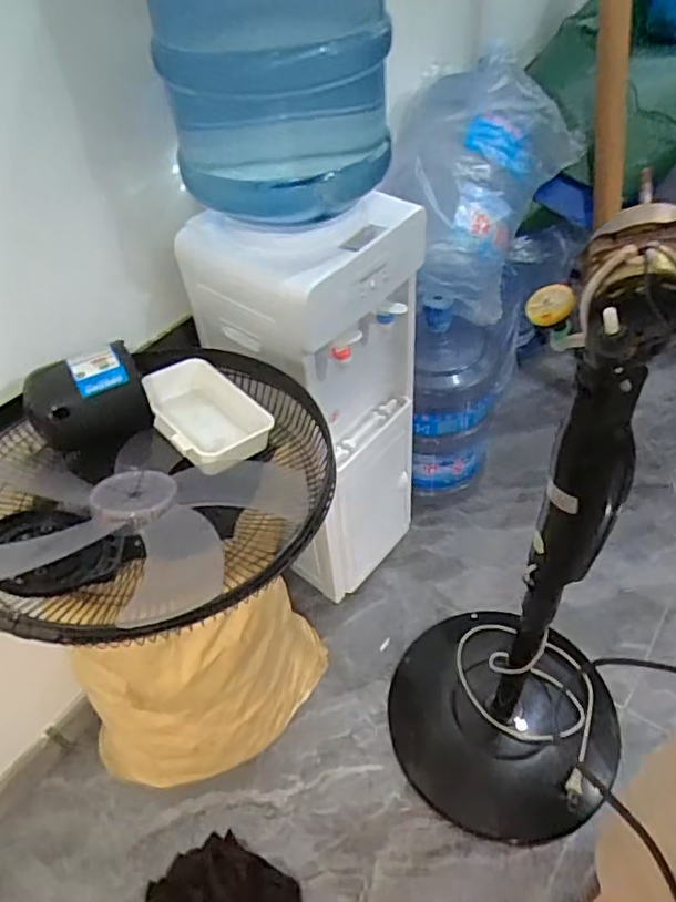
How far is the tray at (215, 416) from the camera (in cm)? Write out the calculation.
Opposite edges: (150, 373), (251, 457)
Physical size: about 16.7 cm
Size in the image = sqrt((251 - 150)^2 + (457 - 373)^2) = 131 px
Focal length: about 640 px
Depth = focal length * physical size / size in the image = 640 * 16.7 / 131 = 81.6 cm
